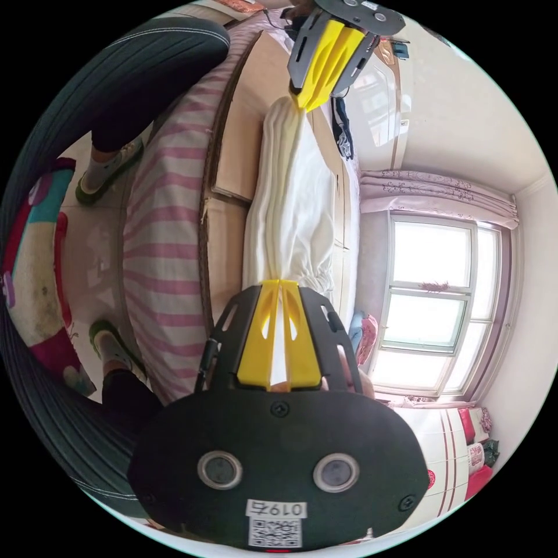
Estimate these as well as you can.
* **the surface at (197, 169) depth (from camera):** 17.6 centimeters
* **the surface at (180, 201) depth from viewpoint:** 17.5 centimeters
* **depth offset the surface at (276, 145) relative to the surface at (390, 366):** -298.8 centimeters
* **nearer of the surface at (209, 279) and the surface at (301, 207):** the surface at (209, 279)
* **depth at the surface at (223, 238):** 20.0 centimeters
